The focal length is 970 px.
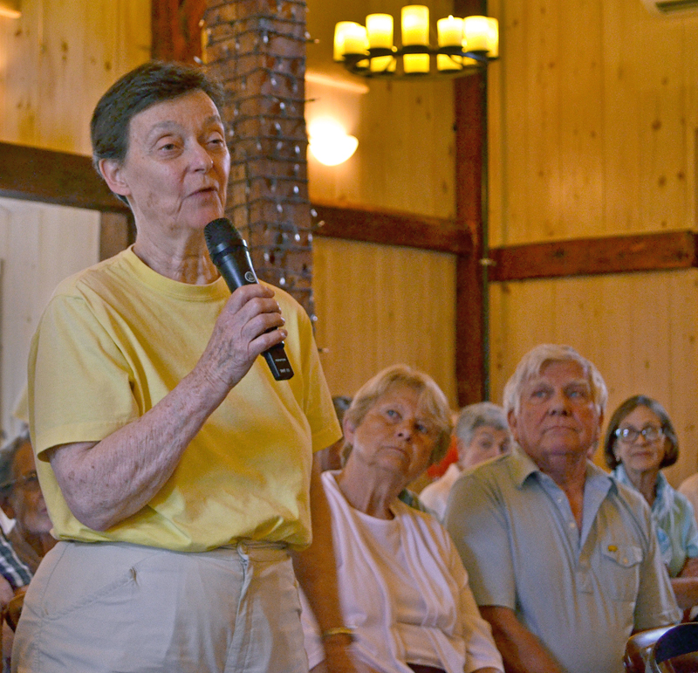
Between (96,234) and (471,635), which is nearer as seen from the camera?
(471,635)

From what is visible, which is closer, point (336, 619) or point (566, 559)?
point (336, 619)

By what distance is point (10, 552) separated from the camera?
2.54 metres

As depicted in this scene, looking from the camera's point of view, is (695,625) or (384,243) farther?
(384,243)

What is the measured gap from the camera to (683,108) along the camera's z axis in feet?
21.6

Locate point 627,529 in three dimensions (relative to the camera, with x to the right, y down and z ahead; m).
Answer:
(0.75, 0.52, 2.61)

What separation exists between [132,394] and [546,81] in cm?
653

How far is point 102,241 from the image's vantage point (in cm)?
511

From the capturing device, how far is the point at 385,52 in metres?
5.55

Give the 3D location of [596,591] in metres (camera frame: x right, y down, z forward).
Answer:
(0.63, 0.65, 2.47)

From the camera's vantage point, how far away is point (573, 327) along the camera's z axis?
698cm

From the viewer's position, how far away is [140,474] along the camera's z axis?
114cm

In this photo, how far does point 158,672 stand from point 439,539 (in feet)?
4.22

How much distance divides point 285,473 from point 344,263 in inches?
208

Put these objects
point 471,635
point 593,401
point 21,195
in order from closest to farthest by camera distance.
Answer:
point 471,635
point 593,401
point 21,195

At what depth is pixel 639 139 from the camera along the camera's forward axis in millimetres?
6781

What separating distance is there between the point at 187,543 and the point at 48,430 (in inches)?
8.6

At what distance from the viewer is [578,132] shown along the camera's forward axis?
7.05 meters

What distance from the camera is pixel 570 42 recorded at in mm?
7105

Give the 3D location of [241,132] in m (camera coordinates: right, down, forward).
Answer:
(-0.33, -0.63, 3.01)

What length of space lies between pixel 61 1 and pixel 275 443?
4313 mm

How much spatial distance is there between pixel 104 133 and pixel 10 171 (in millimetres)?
3537

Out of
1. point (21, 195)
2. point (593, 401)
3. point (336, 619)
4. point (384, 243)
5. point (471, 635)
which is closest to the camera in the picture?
point (336, 619)
